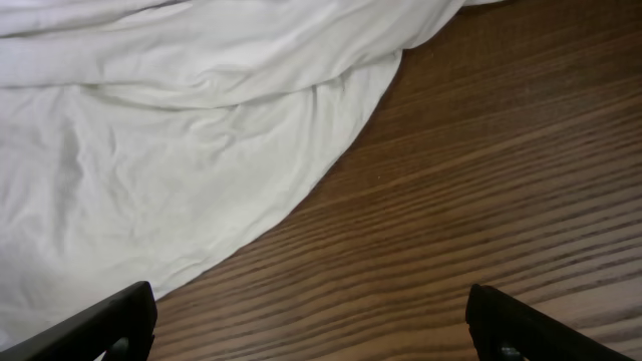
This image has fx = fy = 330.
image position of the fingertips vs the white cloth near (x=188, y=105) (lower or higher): Lower.
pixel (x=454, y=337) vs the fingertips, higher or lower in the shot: Lower.
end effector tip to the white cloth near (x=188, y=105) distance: 8.0 inches.
